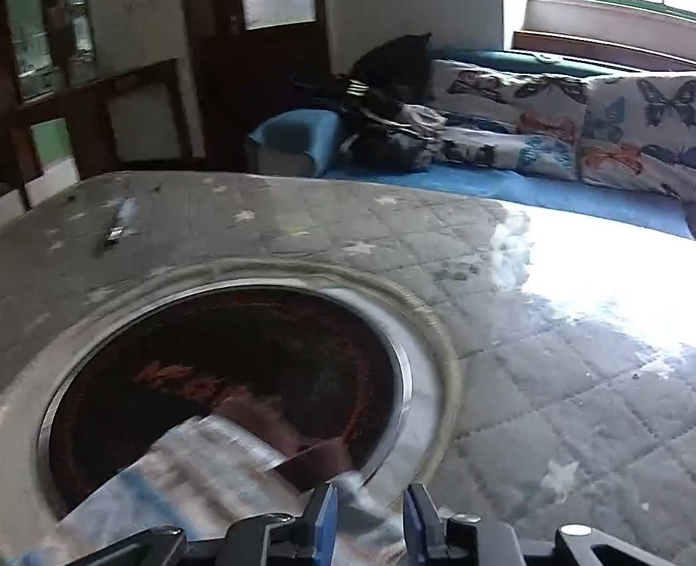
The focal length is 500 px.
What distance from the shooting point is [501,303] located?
0.34 m

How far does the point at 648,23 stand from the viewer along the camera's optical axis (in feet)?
6.23

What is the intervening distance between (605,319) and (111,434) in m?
0.33

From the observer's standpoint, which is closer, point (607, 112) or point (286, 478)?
point (286, 478)

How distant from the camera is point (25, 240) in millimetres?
576

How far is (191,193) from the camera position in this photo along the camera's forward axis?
60.2 cm

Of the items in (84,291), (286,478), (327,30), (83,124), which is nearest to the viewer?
(286,478)

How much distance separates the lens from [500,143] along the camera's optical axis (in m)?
1.59

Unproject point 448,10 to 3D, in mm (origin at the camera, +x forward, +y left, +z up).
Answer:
(1832, -395, 1152)

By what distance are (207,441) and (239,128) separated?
280.6 cm

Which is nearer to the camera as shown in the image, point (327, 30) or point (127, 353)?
point (127, 353)

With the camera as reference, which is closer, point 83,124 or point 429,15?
point 429,15

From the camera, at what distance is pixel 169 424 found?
0.876ft

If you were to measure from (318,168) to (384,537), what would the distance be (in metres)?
1.38

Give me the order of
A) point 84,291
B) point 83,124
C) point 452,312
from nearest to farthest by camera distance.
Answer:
1. point 452,312
2. point 84,291
3. point 83,124

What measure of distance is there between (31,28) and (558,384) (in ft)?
17.79

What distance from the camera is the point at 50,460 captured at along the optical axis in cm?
24.8

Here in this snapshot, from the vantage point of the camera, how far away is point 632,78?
4.717ft

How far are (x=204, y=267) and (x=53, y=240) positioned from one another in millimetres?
278

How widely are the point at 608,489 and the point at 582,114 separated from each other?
5.484 feet

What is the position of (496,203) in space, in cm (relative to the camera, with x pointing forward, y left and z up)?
(49.4, -15.0, 8.5)

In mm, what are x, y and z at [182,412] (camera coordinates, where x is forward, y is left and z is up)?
(275, 98, -73)

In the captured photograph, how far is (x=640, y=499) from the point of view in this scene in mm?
190
